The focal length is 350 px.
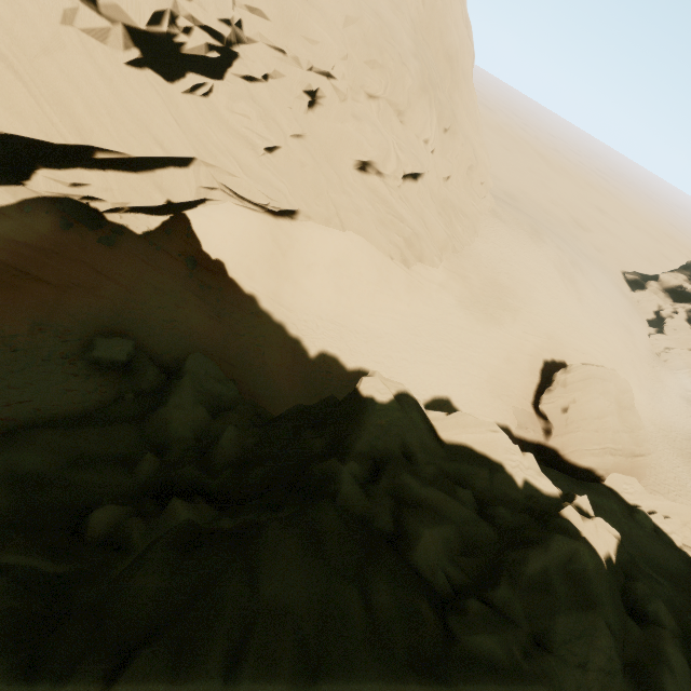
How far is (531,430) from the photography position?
88.5ft

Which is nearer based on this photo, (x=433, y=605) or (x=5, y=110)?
(x=433, y=605)

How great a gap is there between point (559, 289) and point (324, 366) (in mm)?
31715

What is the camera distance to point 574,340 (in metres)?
35.9

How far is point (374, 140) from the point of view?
22.9m

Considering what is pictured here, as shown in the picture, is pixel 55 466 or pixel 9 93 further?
pixel 9 93

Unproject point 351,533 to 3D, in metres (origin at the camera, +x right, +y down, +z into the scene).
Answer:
(0.10, 3.18, 5.83)

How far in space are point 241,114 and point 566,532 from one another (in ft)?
74.7

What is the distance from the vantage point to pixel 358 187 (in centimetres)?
2484

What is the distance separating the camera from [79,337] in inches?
554

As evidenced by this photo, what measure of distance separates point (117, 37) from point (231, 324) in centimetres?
1272

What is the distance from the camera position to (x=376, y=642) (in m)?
4.14

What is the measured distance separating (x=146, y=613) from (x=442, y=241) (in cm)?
3187

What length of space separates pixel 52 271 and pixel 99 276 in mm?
1705

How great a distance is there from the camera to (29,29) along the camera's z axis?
11.8 metres

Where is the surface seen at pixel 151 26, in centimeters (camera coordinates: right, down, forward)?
(-751, -1236, 1338)

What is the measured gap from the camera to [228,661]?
3.28 m

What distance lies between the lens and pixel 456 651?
486cm

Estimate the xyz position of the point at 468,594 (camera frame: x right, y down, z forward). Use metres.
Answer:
(2.18, 4.44, 6.16)

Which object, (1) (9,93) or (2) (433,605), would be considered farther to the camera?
(1) (9,93)

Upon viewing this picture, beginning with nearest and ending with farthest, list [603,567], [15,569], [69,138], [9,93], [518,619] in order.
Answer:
[15,569], [518,619], [603,567], [9,93], [69,138]

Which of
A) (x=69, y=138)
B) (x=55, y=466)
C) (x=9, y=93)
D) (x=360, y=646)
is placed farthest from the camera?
(x=69, y=138)

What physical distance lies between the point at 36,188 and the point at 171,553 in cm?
1770
